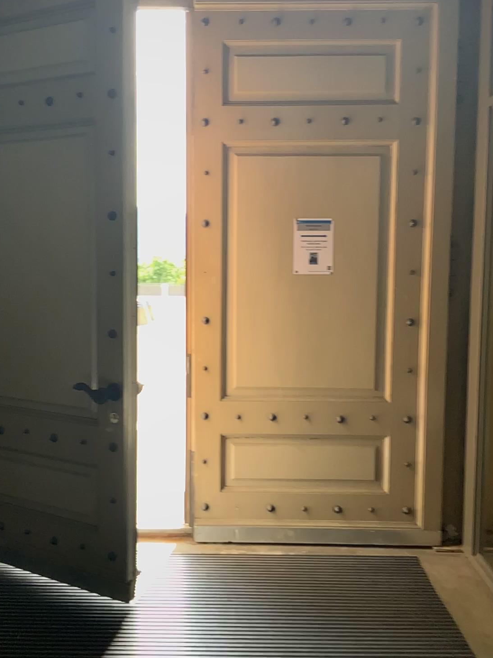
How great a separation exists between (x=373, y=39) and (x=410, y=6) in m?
0.25

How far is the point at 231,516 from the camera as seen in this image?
3.98 m

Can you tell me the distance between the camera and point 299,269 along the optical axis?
384 cm

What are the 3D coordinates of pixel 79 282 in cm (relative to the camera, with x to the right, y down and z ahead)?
(-77, -21, 330)

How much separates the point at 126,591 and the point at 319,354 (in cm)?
153

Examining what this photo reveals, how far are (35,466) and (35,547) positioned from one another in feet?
1.32

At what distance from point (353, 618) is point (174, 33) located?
9.73 ft

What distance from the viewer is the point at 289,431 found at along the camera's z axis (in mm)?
3931

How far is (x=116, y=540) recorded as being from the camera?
3.27 m

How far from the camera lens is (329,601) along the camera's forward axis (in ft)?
10.9

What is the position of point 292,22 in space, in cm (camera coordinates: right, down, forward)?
(24, -158, 370)

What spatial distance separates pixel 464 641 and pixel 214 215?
7.59 feet

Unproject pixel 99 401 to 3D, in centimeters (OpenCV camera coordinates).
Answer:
(-66, 33, 326)

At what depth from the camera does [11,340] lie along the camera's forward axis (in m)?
3.56

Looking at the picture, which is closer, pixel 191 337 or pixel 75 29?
pixel 75 29

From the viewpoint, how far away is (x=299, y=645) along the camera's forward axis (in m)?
2.92

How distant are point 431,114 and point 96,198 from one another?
1799 mm

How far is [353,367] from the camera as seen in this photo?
3.89m

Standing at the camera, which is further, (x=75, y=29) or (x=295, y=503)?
(x=295, y=503)

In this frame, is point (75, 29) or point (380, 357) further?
point (380, 357)

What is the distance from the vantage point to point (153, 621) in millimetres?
3099
